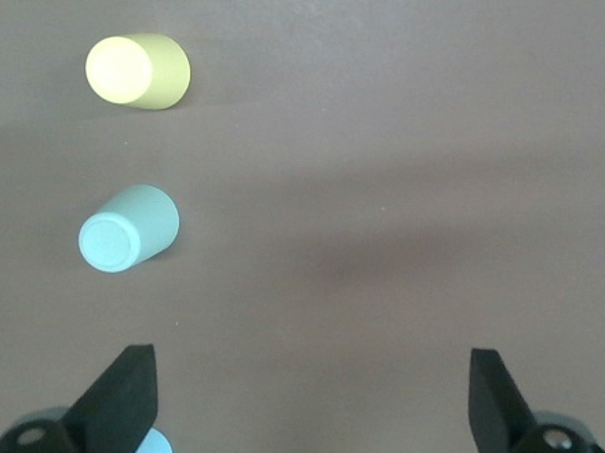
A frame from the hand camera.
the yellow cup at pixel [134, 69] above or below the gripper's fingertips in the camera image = Above
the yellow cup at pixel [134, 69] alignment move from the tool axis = Left 7 inches, up 4 inches
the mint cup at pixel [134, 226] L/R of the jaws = Left
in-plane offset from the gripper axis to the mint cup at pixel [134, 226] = Left 7 inches, down 1 inch
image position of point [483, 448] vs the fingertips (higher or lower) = Lower
